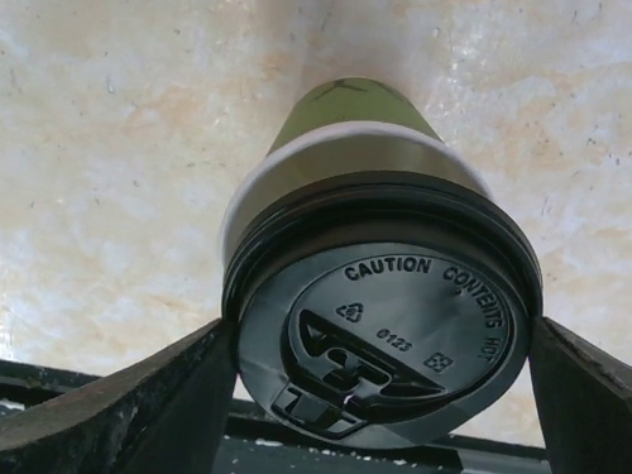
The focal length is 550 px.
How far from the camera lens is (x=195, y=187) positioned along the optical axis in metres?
0.28

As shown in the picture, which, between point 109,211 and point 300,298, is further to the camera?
point 109,211

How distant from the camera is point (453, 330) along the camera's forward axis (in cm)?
13.1

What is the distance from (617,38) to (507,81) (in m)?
0.05

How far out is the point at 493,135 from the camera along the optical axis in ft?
0.86

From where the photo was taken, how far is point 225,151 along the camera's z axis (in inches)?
10.67

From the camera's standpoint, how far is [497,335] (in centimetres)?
13.1

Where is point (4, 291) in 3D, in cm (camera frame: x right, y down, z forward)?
(-16.4, 2.9, 31.5)

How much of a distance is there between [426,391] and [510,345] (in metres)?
0.03

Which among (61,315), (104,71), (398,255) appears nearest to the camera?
(398,255)

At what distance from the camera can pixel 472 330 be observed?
13.1cm

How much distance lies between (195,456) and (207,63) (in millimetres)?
181

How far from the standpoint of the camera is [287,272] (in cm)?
12.6

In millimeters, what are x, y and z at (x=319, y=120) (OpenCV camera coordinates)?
(2, -40, 191)

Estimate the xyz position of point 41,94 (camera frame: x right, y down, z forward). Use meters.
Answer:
(-0.119, -0.062, 0.260)

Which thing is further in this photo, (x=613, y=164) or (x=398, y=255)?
(x=613, y=164)

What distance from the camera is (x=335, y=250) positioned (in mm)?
122

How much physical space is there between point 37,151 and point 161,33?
0.274 feet

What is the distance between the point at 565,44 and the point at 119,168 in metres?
0.22

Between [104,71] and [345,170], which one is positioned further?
[104,71]

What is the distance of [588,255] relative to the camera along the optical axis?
29.5cm

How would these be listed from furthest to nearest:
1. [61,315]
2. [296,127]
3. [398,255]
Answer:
[61,315] → [296,127] → [398,255]

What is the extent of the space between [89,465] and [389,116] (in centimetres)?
14.2
